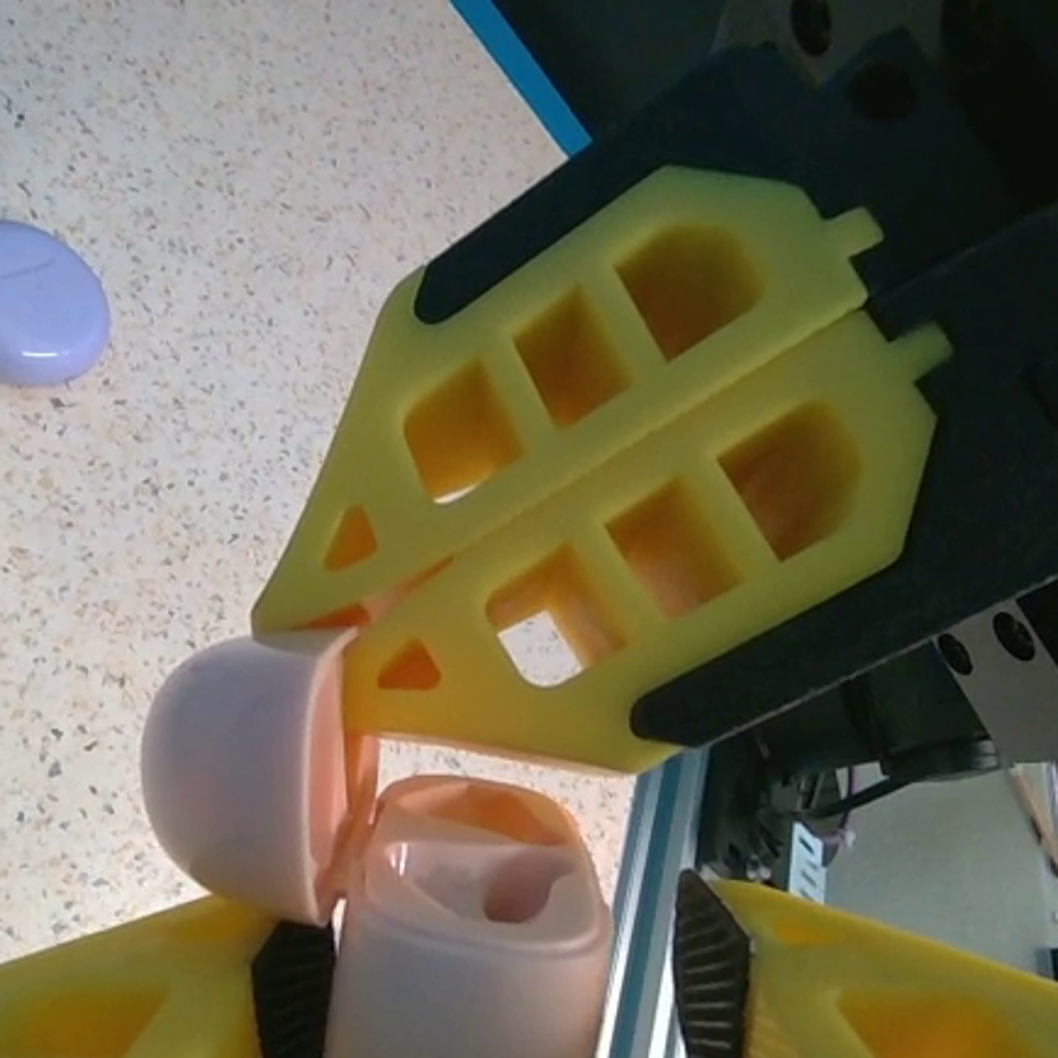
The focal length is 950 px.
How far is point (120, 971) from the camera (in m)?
0.069
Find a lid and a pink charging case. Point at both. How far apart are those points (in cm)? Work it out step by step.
Lid: at (237, 776), depth ~ 6.7 cm
Pink charging case: at (457, 1008), depth ~ 6.3 cm
Difference in the image plane ~ 2.1 cm
Depth difference = 6.7 - 6.3 = 0.4 cm
Distance = sqrt(difference in the image plane**2 + depth difference**2) = sqrt(2.1**2 + 0.4**2) = 2.1 cm
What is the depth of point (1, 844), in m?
0.239
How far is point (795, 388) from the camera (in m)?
0.077
